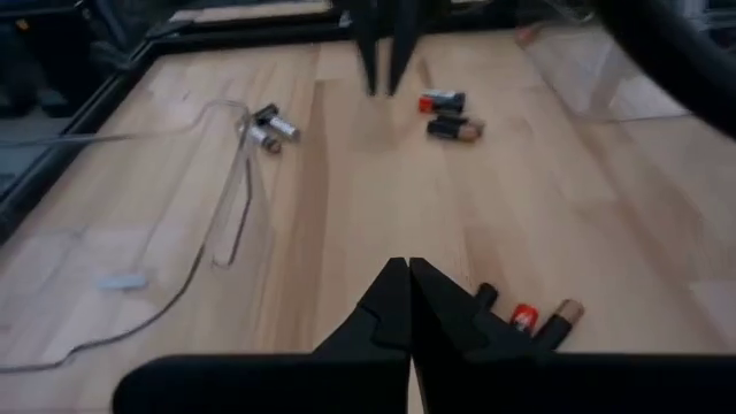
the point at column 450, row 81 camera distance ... 18.1 in.
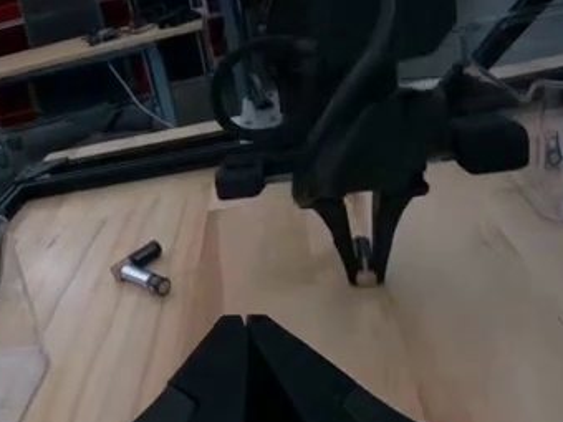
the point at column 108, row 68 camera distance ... 120.7 in.
